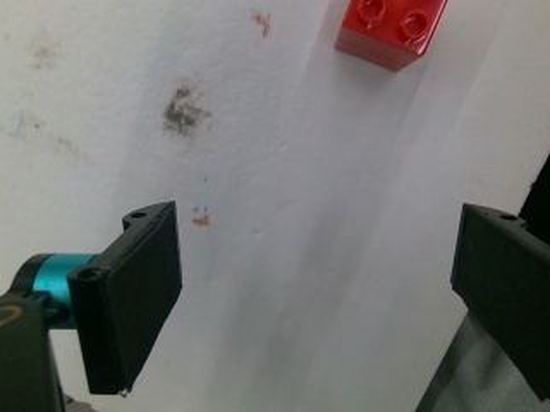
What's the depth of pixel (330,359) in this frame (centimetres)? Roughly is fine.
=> Somewhere near 20 centimetres.
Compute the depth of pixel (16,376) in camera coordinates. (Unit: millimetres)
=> I'd estimate 50 millimetres.
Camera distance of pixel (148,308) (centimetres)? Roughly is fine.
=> About 8 centimetres.
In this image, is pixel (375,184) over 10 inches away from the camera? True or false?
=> false
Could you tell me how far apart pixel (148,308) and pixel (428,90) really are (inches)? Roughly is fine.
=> About 6 inches, straight-line.
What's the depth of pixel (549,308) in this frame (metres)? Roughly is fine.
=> About 0.07 metres.
